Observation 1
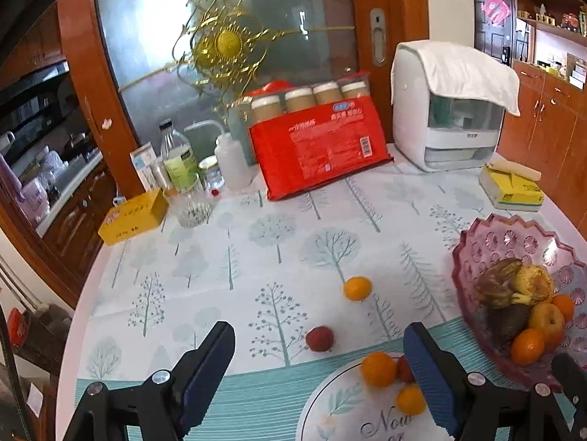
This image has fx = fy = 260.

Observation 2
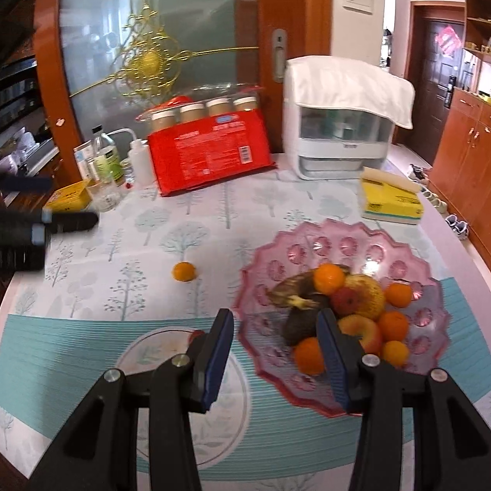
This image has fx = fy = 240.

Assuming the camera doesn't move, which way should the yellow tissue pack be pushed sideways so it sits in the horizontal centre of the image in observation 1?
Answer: left
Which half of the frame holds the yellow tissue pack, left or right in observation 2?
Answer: left
